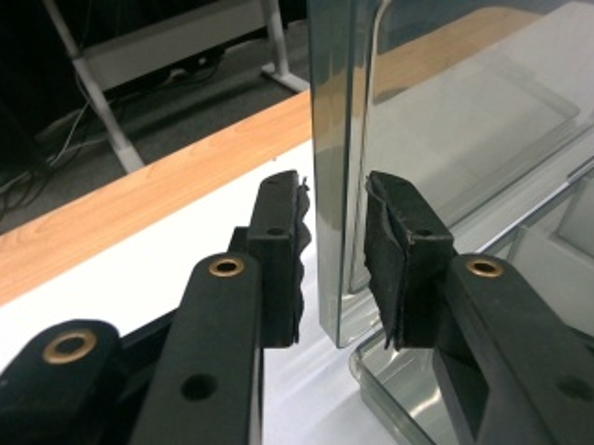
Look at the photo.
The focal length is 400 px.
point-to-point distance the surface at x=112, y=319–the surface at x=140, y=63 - 1.51 m.
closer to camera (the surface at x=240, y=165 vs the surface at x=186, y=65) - The surface at x=240, y=165.
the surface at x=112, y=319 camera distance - 0.22 m.
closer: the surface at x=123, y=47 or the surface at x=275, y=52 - The surface at x=123, y=47.
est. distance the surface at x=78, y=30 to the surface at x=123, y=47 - 0.14 m.
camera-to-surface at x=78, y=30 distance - 1.34 m.
